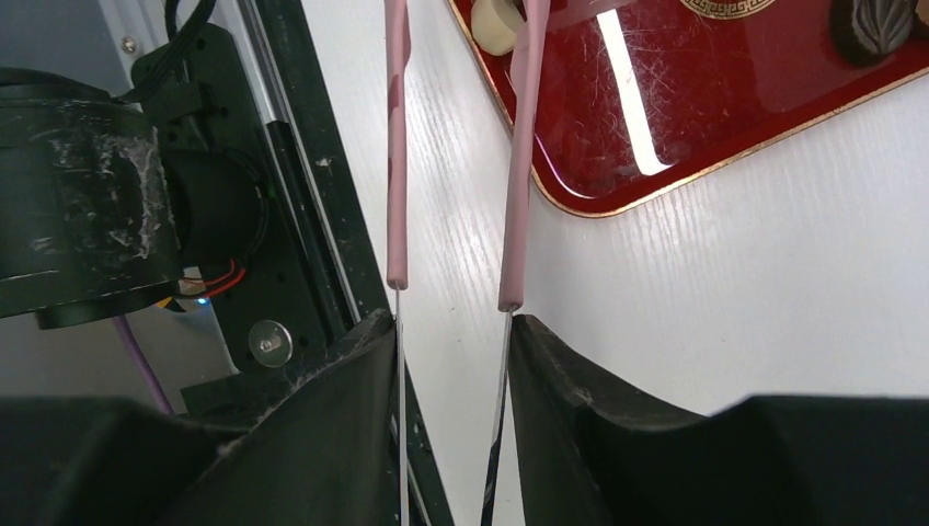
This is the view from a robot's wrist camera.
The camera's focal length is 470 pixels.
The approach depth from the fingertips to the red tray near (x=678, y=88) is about 12 centimeters.
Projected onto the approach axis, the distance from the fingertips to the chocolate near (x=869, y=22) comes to 11 centimeters.
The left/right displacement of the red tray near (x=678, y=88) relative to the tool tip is 10 centimeters to the right.
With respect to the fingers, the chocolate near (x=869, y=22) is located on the right.
